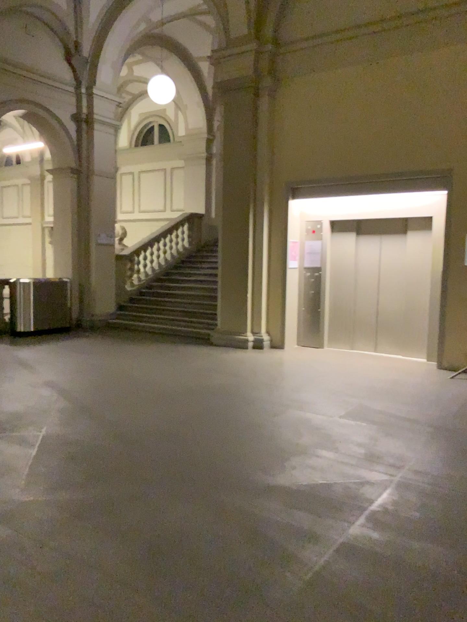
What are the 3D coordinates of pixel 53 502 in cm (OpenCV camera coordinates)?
(-101, 112, 292)

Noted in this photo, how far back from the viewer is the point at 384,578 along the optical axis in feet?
7.54

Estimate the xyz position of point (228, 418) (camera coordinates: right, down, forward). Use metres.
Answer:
(-0.03, 1.00, 4.57)

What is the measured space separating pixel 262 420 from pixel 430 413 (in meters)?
1.56

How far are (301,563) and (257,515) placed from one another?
475mm

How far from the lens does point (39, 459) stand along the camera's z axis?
140 inches

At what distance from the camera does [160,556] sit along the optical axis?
2.41 metres

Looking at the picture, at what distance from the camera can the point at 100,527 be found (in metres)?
2.66

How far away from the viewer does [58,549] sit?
2463mm

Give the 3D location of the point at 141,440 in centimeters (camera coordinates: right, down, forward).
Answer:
(-70, 103, 396)

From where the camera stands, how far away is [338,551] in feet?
8.20

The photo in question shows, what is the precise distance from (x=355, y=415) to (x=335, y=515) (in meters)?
1.92

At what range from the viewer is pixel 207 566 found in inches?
92.4

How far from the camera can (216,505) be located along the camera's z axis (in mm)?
2926

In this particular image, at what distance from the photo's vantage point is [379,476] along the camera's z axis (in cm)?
339
